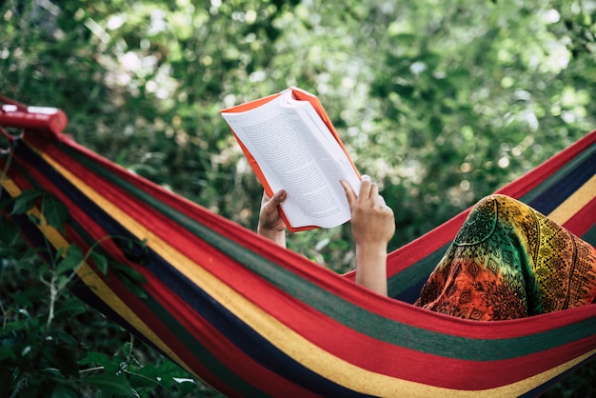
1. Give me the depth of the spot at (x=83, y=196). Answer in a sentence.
The spot at (x=83, y=196) sits about 1.34 m away.
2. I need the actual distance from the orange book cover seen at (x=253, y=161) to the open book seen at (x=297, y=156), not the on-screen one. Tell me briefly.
About 0.12 m apart.
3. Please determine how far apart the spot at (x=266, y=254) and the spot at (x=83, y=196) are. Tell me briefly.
Close to 0.26 m.
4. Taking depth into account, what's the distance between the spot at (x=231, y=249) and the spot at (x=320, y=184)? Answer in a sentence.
That's roughly 0.20 m.
